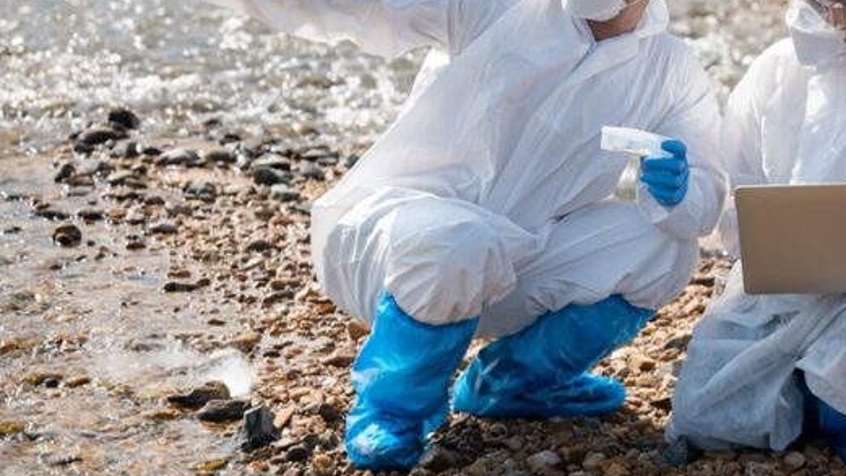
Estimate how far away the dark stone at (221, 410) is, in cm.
468.4
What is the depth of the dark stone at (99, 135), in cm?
757.4
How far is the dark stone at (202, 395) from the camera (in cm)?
478.1
